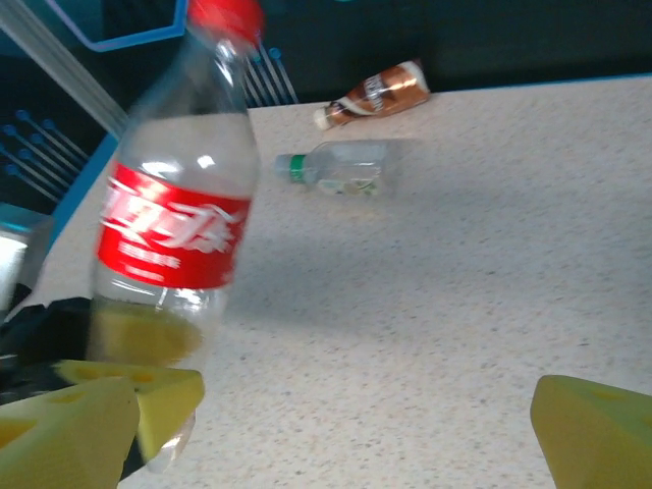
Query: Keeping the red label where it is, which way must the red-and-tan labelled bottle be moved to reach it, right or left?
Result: left
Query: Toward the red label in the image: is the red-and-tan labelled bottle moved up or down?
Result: down
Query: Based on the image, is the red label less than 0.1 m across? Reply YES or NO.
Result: YES
